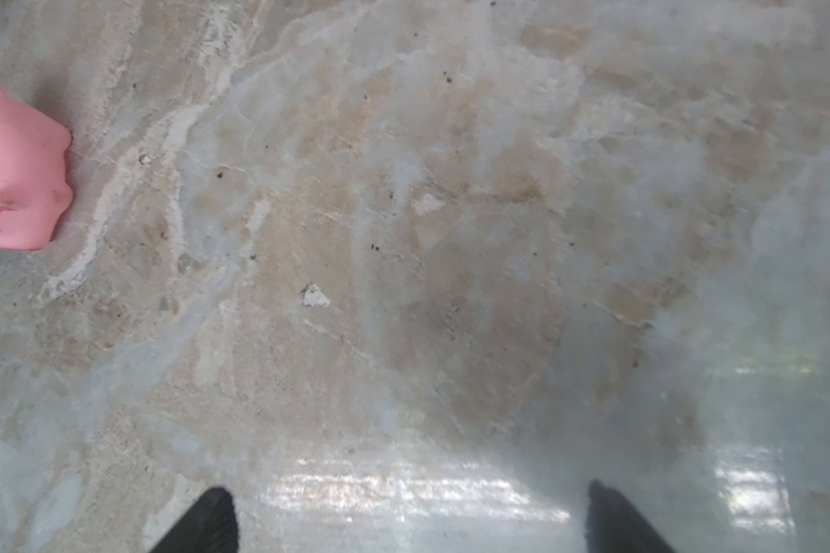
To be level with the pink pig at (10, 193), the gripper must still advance 9cm.
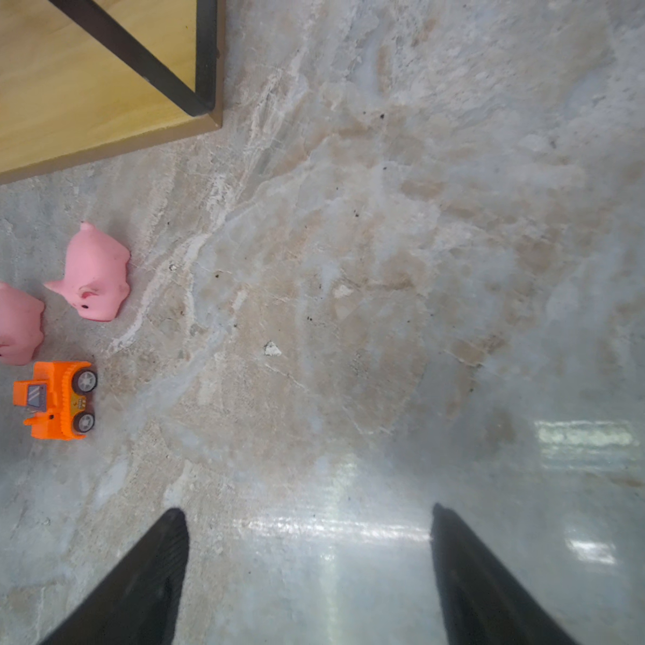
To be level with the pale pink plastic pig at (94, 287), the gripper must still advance 12cm.
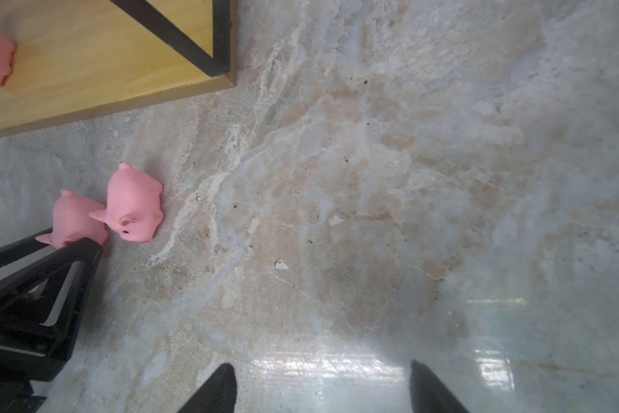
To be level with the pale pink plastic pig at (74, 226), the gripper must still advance 11cm.
